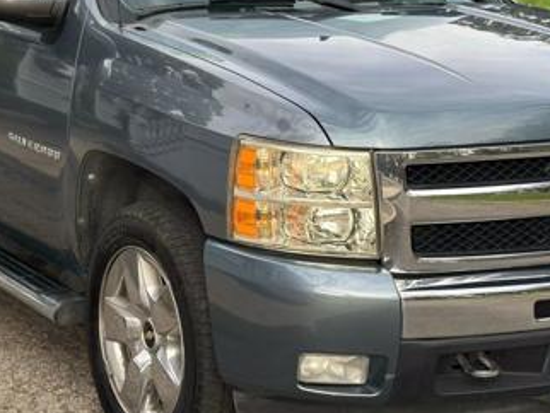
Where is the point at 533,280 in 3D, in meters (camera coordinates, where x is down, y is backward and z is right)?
(0.21, -3.91, 0.72)

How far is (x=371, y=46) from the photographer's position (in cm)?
439

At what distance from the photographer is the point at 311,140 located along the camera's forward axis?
381cm

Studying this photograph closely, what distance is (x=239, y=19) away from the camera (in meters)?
4.76

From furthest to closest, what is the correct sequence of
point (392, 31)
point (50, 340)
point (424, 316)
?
point (50, 340)
point (392, 31)
point (424, 316)

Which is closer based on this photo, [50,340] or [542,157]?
[542,157]

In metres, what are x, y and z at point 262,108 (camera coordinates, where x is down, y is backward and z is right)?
(-0.27, -3.92, -0.04)

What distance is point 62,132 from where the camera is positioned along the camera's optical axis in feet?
15.5

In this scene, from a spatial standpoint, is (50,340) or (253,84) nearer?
(253,84)

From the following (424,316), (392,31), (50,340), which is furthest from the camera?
(50,340)

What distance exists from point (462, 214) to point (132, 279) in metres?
1.16

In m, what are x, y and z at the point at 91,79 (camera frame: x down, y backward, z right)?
(-0.42, -4.61, -0.60)

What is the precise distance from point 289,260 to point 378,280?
0.25 m

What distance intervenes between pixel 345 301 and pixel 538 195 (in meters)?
0.63

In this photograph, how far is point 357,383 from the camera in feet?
12.8

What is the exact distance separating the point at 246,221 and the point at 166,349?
0.66m

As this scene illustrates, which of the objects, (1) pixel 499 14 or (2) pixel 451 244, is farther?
(1) pixel 499 14

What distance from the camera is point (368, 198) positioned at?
3.81 meters

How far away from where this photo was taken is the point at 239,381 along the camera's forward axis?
13.1 feet

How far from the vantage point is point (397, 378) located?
3847 millimetres

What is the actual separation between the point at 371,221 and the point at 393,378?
433mm

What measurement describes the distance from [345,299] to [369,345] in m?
0.14

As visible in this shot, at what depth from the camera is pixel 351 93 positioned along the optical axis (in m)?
3.93
